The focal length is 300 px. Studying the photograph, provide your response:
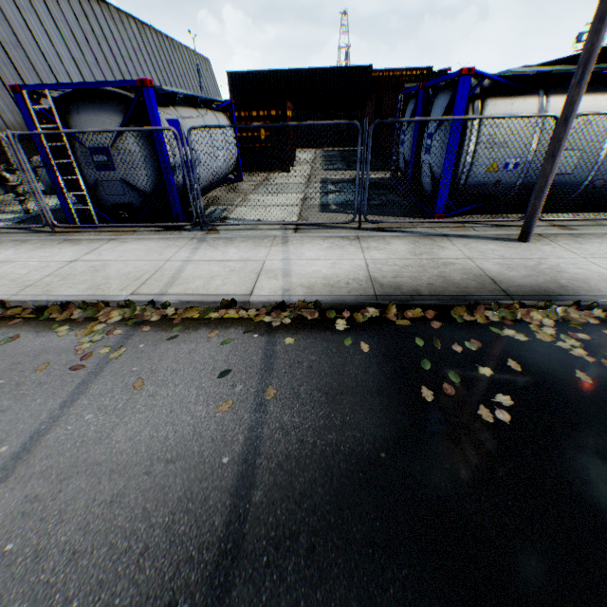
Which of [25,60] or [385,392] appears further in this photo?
[25,60]

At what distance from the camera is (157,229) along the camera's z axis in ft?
24.9

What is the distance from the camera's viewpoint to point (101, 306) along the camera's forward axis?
15.0ft

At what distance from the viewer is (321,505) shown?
220cm

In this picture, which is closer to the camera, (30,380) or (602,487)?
(602,487)

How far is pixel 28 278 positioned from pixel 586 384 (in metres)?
8.07

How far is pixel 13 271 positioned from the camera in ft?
18.2

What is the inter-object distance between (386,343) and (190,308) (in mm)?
2832

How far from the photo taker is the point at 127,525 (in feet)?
6.97

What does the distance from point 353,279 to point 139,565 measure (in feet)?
13.2

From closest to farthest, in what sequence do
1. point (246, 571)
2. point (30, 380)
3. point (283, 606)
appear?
point (283, 606)
point (246, 571)
point (30, 380)

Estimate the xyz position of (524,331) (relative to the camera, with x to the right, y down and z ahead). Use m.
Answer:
(2.83, 0.36, 3.89)

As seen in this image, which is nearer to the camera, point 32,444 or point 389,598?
point 389,598

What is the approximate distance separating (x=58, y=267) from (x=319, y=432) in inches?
229

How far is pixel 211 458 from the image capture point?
8.32 ft

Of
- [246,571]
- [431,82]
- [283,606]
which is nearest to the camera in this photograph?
[283,606]

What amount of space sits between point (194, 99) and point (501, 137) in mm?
8444

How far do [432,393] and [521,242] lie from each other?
4770mm

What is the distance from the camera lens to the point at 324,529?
2070mm

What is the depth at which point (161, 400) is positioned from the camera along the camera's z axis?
3.09 meters

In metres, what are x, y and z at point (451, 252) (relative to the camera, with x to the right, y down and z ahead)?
(2.78, -0.95, 5.69)

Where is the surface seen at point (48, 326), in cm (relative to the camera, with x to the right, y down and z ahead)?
(-362, 33, 431)

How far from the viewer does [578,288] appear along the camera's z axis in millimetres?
4387
